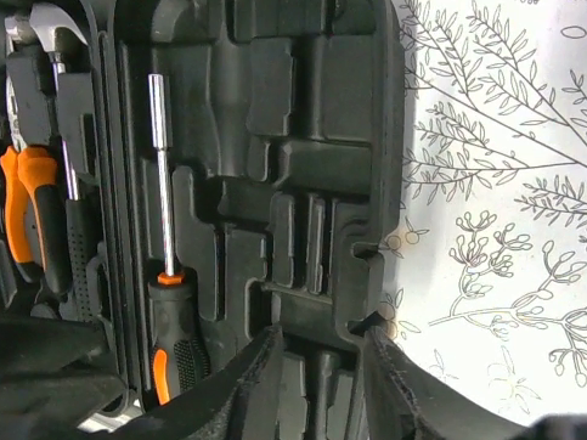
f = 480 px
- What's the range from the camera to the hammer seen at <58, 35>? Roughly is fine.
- about 0.25 metres
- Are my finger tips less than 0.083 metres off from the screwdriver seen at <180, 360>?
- nope
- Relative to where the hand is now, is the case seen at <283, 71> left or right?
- left
